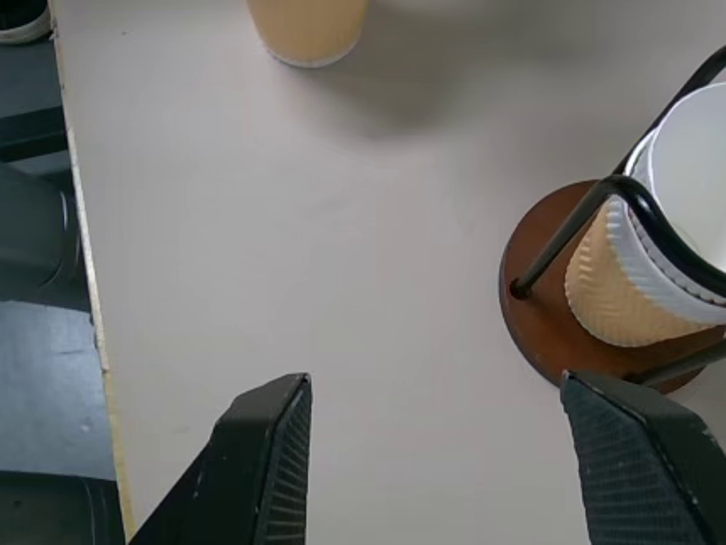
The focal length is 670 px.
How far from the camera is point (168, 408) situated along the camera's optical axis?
0.291 metres

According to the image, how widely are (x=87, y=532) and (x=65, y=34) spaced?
0.333 metres

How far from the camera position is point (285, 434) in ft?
0.260

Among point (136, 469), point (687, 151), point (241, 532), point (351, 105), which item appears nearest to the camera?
point (241, 532)

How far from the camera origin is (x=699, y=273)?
0.195 meters

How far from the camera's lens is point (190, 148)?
0.328 meters

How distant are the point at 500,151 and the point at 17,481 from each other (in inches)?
14.95

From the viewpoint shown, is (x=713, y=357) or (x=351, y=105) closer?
(x=713, y=357)

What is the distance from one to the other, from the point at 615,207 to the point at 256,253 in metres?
0.160

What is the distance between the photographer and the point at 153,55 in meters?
0.342

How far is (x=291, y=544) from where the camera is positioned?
0.253ft

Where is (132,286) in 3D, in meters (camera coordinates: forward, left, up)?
(0.306, 0.105, -0.007)

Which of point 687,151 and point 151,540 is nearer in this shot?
point 151,540

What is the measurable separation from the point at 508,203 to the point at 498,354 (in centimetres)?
7.6

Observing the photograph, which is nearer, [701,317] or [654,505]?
[654,505]

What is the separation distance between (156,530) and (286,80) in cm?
30.2

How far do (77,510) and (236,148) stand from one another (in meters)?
0.301

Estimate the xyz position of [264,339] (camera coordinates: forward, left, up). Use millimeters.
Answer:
(303, 45, -30)

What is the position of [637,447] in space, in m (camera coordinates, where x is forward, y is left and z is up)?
(0.077, -0.032, -0.020)

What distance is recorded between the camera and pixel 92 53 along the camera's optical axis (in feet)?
1.114

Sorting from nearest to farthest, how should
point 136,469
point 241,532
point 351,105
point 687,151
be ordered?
point 241,532 → point 687,151 → point 136,469 → point 351,105

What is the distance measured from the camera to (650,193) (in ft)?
0.673

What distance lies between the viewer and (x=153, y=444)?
286mm
